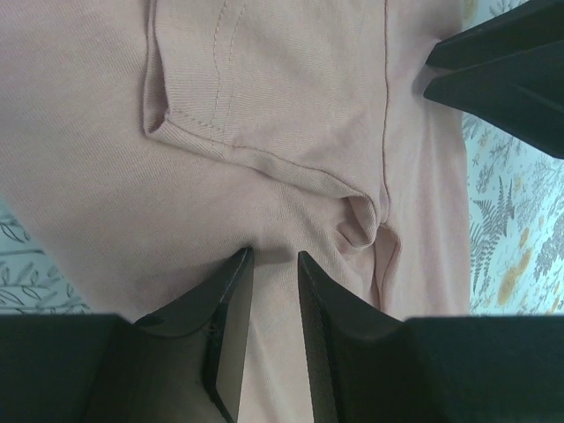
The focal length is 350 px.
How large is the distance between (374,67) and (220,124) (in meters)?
0.092

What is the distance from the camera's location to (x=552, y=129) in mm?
176

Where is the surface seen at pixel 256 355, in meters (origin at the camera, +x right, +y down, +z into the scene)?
(-0.009, 0.066, 0.162)

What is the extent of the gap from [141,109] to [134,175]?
2.1 centimetres

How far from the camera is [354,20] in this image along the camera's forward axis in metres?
0.154

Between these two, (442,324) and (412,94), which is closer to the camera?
(442,324)

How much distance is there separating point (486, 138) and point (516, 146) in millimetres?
62

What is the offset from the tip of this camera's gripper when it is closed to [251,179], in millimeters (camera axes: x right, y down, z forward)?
(-8, -32, -10)

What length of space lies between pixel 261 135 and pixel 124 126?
0.162ft

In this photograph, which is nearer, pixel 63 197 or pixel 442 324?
pixel 442 324

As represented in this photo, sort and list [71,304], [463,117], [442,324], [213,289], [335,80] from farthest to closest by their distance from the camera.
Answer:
1. [463,117]
2. [335,80]
3. [71,304]
4. [213,289]
5. [442,324]

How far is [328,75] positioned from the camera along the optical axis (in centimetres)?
14.8

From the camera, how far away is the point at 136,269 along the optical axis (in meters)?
0.121

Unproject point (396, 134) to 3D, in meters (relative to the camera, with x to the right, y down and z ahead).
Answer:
(0.066, -0.044, 0.188)

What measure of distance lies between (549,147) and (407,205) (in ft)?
0.249

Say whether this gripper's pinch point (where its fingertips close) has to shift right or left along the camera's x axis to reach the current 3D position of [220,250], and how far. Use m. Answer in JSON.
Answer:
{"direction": "left", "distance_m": 0.020}

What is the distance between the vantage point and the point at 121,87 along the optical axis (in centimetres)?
10.6

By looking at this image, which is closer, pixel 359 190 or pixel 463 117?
pixel 359 190

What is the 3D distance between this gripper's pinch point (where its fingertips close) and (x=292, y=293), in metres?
0.028

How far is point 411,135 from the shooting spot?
0.650 ft

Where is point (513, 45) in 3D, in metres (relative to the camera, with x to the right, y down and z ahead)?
(0.122, -0.087, 0.175)

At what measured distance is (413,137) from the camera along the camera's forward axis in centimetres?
20.0

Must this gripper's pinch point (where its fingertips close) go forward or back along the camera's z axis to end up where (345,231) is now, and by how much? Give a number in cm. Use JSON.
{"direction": "forward", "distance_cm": 2.4}

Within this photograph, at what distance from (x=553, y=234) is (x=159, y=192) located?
0.502m

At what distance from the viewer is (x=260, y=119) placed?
5.23 inches

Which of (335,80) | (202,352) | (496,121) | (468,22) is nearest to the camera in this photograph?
(202,352)

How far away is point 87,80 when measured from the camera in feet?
0.329
